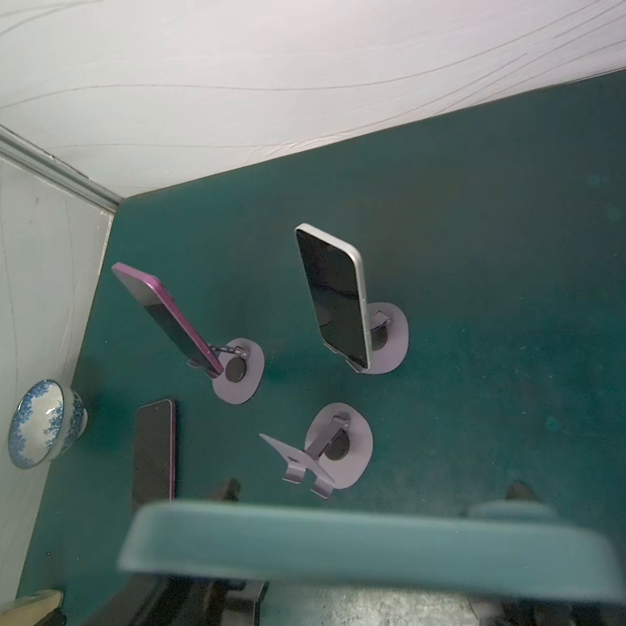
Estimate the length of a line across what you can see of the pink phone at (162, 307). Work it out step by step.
Actual span ~ 14.8 cm
Edges: (125, 264), (220, 374)
Apparent span = sqrt((220 - 125)**2 + (374 - 264)**2) = 145 px
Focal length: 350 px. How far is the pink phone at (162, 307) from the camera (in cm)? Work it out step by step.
Distance from the camera = focal length * actual span / apparent span = 350 * 14.8 / 145 = 35.7 cm
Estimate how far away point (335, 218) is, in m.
0.52
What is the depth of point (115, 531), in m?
0.49
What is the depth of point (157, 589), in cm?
6.2
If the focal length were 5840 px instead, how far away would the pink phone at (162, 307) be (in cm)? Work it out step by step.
Distance from the camera = focal length * actual span / apparent span = 5840 * 14.8 / 145 = 596.1 cm
